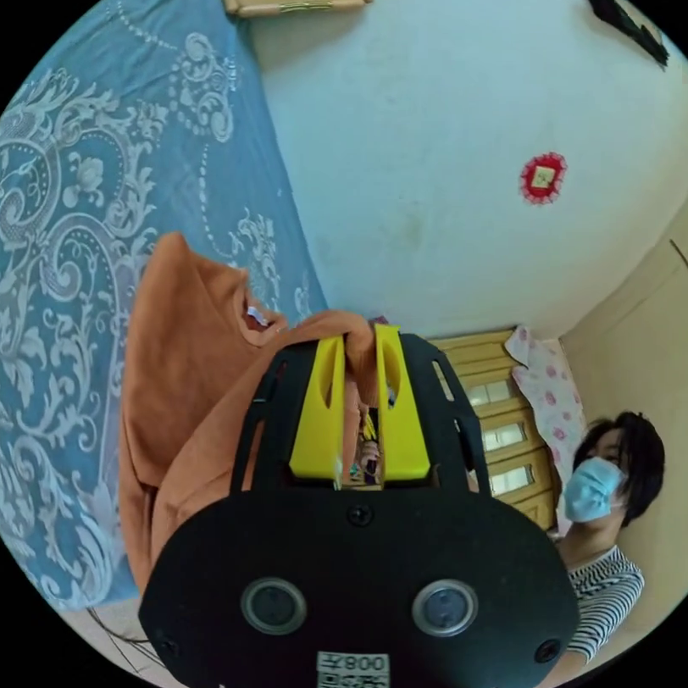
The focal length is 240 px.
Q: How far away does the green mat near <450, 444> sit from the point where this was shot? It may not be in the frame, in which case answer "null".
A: null
Q: Let me know the depth of point <152, 291>.
A: Approximately 22.5 cm.
Q: Where in the image can you see the orange long-sleeve? It may not be in the frame, in which case answer "null".
A: <184, 363>
Q: what is distance of point <202, 316> to the camera
A: It's 33.5 cm away.
